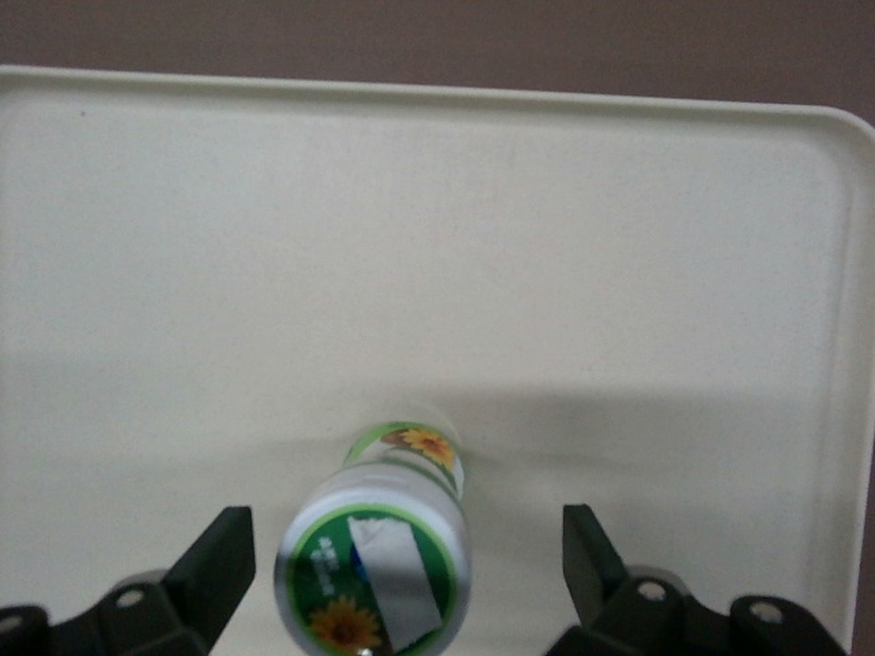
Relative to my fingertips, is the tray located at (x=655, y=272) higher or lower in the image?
In the image, the tray located at (x=655, y=272) appears higher than the fingertips.
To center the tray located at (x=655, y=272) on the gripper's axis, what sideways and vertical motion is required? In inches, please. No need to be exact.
Aligning the claw with the tray located at (x=655, y=272) in the gripper's own frame takes 4 in to the right and 3 in up.
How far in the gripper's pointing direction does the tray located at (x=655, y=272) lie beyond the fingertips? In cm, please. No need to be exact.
7 cm from the fingertips.
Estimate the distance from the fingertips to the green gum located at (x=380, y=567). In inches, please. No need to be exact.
About 1 in.
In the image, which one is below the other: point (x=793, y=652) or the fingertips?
Point (x=793, y=652) appears below the fingertips in the image.
